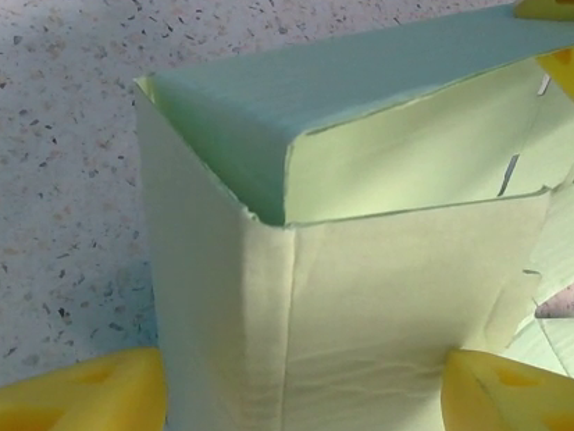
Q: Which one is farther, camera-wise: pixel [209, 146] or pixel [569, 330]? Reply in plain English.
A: Pixel [569, 330], by depth.
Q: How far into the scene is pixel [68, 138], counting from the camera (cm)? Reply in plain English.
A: Looks like 16.5 cm.
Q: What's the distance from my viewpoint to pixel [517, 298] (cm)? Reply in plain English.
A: 8.7 cm, roughly.
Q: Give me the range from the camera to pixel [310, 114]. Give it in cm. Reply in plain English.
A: Approximately 6.8 cm.
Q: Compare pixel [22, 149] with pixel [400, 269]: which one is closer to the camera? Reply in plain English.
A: I'd say pixel [400, 269].
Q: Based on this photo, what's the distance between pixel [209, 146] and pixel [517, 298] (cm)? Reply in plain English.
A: It comes to 5.4 cm.
